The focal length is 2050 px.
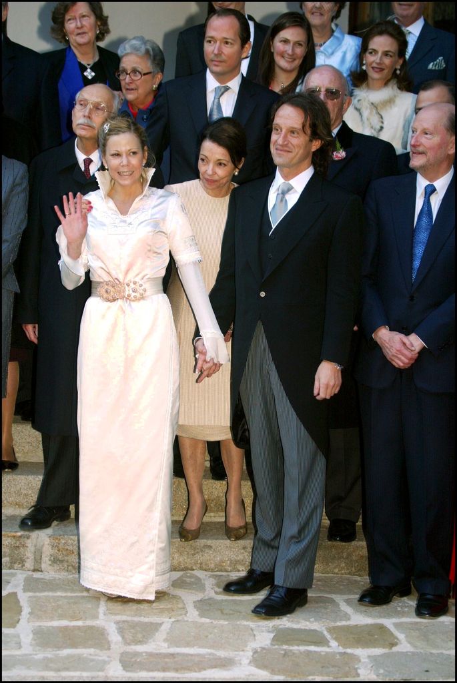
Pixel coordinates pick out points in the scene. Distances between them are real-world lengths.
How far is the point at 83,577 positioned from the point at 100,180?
5.81 ft

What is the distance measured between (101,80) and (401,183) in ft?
10.7

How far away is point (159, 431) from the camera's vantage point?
9.02 m

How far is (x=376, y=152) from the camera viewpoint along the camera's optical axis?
10.0m

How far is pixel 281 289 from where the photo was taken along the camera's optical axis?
8867mm

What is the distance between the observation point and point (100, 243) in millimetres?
8984

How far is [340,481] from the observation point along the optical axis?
34.0ft

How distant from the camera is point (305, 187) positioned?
354 inches

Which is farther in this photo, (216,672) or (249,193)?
(249,193)

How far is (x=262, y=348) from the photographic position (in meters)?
9.00

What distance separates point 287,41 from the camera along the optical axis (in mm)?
10906

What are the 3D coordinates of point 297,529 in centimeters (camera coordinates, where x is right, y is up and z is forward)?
(30, -82, 888)

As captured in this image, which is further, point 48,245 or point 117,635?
point 48,245

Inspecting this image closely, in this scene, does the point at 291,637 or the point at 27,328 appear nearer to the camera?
the point at 291,637

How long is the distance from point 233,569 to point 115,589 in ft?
3.87

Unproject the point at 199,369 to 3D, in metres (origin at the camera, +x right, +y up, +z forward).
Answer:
(-0.13, -0.12, 9.07)

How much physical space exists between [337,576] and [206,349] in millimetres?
1646

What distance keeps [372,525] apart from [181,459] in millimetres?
1266

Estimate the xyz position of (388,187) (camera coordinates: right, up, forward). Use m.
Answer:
(0.73, 0.71, 9.39)

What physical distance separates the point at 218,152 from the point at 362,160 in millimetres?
920

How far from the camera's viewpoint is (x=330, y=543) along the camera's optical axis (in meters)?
10.2
